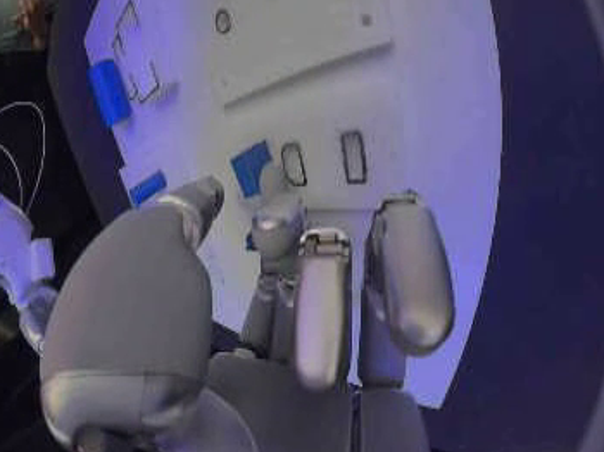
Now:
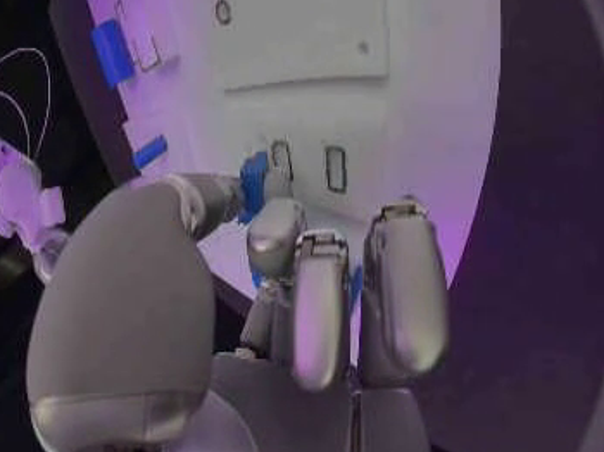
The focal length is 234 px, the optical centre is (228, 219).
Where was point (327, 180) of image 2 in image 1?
[344, 171]
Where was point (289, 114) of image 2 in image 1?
[295, 112]
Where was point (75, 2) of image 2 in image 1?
[72, 49]
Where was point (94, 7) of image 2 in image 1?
[91, 54]
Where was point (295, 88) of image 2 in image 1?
[300, 84]
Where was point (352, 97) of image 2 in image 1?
[359, 77]
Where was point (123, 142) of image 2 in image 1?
[119, 188]
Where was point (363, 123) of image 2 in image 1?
[373, 99]
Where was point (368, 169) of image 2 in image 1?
[385, 148]
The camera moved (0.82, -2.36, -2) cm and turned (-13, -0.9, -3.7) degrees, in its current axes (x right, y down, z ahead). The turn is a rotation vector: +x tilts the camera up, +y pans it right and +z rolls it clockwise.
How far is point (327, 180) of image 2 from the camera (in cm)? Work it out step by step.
Same point in image 1: (344, 171)
Lens distortion: too large to triangulate
Depth ≈ 13.1 cm
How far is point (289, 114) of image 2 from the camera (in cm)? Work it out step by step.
Same point in image 1: (295, 112)
Lens distortion: too large to triangulate
Depth ≈ 13.0 cm
